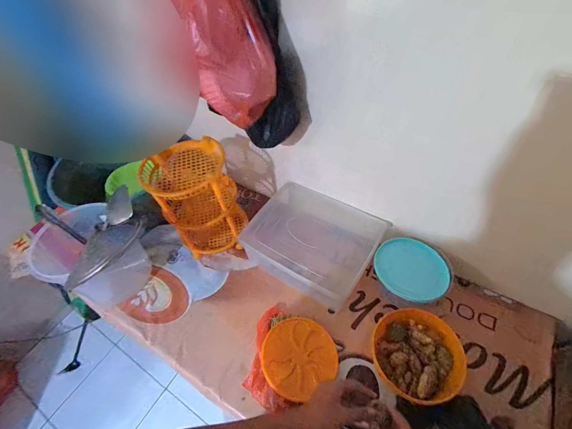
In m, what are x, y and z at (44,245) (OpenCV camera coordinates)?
(-0.856, 0.112, 0.994)

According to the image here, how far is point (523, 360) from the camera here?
26.41 inches

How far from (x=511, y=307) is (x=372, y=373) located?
424 millimetres

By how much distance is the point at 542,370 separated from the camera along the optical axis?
0.647m

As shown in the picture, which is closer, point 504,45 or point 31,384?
point 504,45

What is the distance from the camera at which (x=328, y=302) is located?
0.821 metres

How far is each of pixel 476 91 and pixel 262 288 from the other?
737 millimetres

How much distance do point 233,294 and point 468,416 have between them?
2.099ft

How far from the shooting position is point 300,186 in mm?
913

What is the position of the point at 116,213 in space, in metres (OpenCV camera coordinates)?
(-0.415, -0.001, 0.691)

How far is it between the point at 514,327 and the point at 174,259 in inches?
39.63

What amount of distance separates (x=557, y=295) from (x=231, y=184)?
3.035 feet

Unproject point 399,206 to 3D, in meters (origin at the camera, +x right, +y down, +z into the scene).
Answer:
(0.327, -0.022, 0.809)

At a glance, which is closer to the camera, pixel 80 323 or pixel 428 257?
pixel 428 257

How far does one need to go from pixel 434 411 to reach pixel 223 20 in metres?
0.868

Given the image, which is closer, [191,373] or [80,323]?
[191,373]

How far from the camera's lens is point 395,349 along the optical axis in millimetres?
670

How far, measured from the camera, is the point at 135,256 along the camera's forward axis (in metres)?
0.905

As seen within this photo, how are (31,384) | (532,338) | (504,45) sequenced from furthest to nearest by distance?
(31,384) > (532,338) > (504,45)

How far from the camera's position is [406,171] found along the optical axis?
767 millimetres

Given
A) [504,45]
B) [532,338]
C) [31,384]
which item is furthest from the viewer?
[31,384]

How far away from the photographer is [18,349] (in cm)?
138.9

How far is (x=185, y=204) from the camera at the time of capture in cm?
88.7
